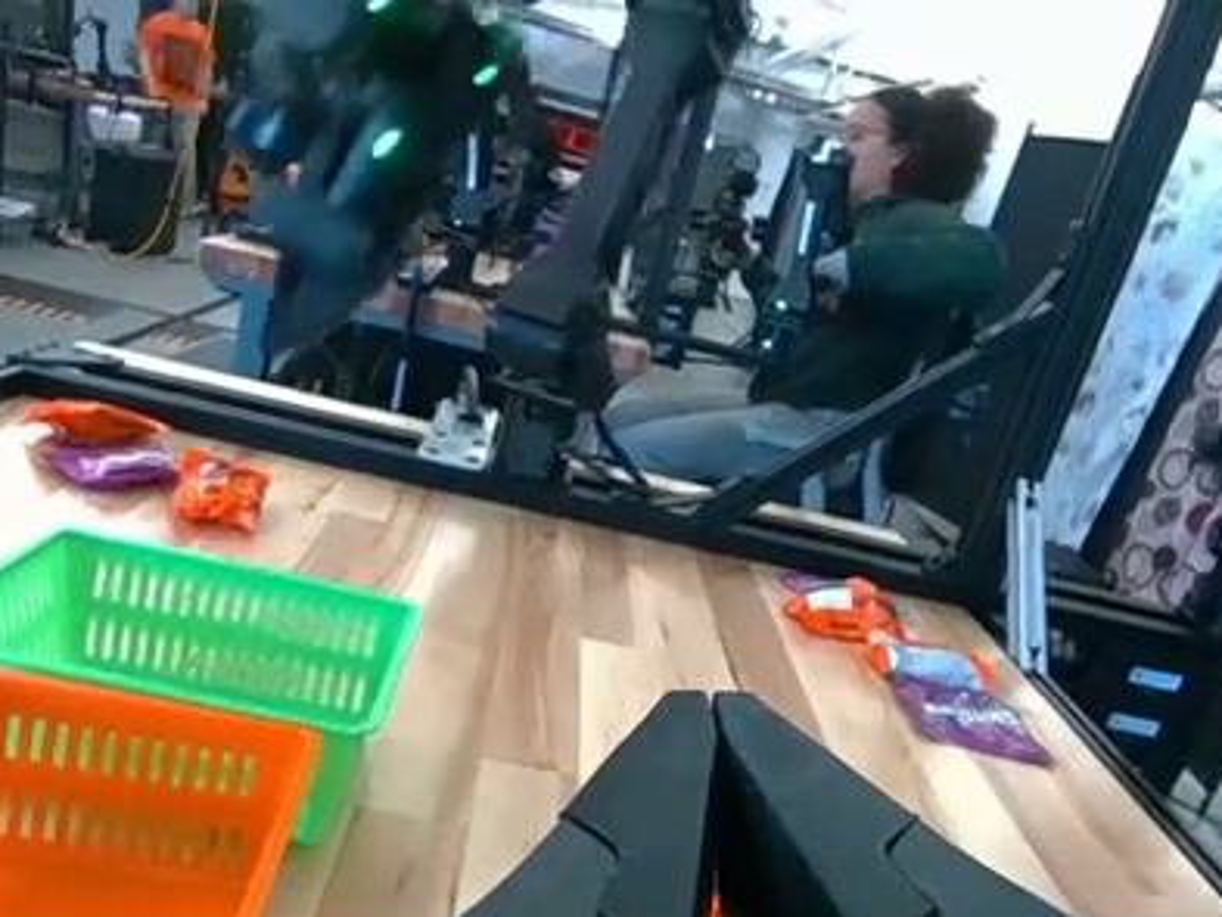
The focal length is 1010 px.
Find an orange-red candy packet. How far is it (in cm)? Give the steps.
Location: (219, 498)
Endpoints: (182, 482), (263, 502)
Size in pixels = √((263 − 182)² + (502 − 482)²) = 83 px
Physical size ≈ 4.7 cm
Distance from the camera = focal length × physical size / size in pixels = 1010 × 4.7 / 83 = 57.2 cm
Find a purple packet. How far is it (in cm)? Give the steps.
Location: (956, 716)
Endpoints: (899, 700), (1031, 735)
Size in pixels = √((1031 − 899)² + (735 − 700)²) = 137 px
Physical size ≈ 8.1 cm
Distance from the camera = focal length × physical size / size in pixels = 1010 × 8.1 / 137 = 59.7 cm
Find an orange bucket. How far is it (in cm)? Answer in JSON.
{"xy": [51, 809], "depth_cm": 31.3}
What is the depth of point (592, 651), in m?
0.56
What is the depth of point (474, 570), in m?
0.63
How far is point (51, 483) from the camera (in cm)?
58.4
